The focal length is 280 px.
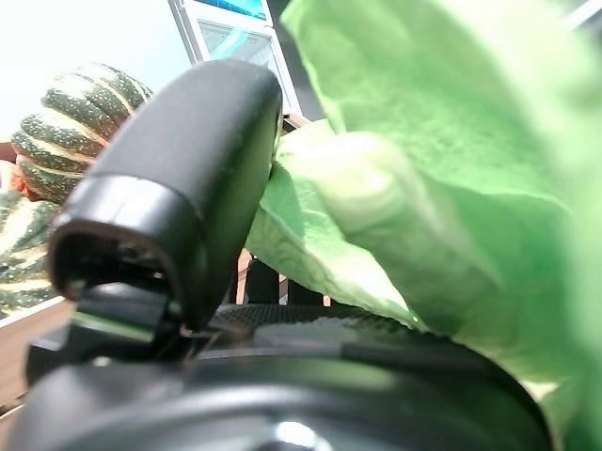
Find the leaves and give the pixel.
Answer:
(422, 142)

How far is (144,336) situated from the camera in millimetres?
52

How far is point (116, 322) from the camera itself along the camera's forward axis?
53mm

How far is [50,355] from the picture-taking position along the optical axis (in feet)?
0.174

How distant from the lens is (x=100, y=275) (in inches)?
2.10
